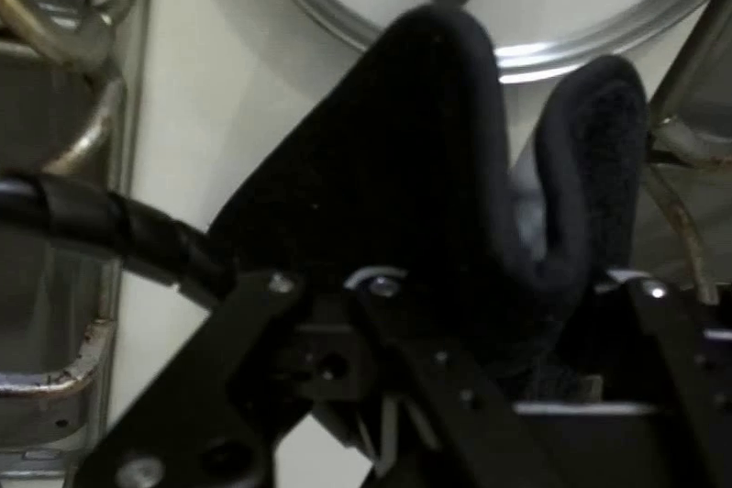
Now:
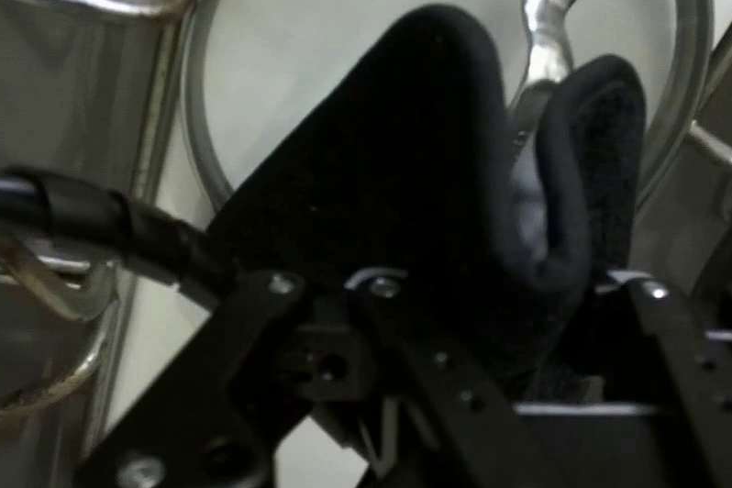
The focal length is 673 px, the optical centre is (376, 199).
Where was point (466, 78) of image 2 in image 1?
moved
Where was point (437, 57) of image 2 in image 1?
moved
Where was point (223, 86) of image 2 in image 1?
out of view
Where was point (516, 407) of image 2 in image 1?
on the gripper
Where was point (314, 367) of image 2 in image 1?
on the gripper
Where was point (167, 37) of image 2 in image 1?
out of view
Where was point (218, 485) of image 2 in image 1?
on the gripper
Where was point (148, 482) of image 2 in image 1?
on the gripper
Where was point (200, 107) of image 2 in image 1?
out of view
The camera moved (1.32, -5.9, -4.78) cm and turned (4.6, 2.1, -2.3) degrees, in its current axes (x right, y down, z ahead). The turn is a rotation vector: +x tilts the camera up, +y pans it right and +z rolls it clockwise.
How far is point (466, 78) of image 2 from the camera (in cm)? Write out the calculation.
Same point in image 1: it moved, so can't triangulate
Depth ≈ 12.7 cm
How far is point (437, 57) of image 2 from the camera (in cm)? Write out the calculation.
Same point in image 1: it moved, so can't triangulate
Depth ≈ 12.7 cm
